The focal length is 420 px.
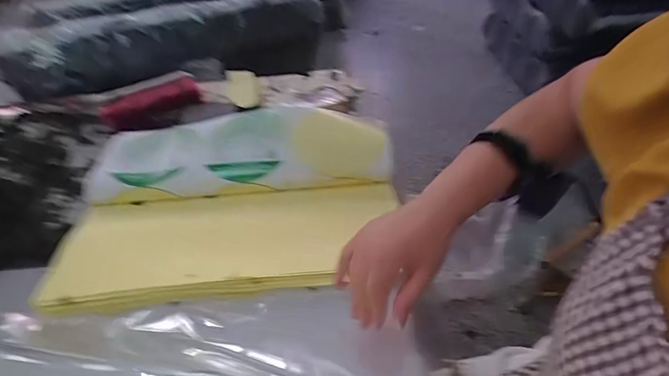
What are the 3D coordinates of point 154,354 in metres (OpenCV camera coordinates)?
(-0.195, 0.181, 0.453)

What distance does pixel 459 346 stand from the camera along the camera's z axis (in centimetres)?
117.1

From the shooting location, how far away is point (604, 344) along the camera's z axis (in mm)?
253

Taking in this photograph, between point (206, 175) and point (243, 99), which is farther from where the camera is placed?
point (243, 99)

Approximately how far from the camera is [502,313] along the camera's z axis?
1227 mm

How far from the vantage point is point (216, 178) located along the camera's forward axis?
681 millimetres

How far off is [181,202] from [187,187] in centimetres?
2.6

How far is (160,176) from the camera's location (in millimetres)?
678

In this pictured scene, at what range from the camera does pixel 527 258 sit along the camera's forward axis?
122.4 centimetres

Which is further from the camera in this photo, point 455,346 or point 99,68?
point 455,346

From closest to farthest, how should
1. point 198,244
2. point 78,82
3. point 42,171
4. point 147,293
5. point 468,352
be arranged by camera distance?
point 147,293 < point 198,244 < point 42,171 < point 78,82 < point 468,352

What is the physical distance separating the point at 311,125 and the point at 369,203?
0.701 feet

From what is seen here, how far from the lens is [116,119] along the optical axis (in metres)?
0.841

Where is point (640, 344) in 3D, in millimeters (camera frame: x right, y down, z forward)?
(169, 87, 231)

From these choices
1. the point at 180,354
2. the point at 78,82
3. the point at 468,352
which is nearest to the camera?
the point at 180,354

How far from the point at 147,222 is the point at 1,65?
0.590m

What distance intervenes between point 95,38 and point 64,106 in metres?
0.181

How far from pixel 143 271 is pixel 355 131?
0.447m

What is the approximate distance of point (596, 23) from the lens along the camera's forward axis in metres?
1.777

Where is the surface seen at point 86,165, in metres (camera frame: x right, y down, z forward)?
(-0.455, -0.041, 0.765)

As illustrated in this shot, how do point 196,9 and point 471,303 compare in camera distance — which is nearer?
point 196,9

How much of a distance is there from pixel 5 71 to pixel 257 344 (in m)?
0.841

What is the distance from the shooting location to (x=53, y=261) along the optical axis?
59.4 centimetres
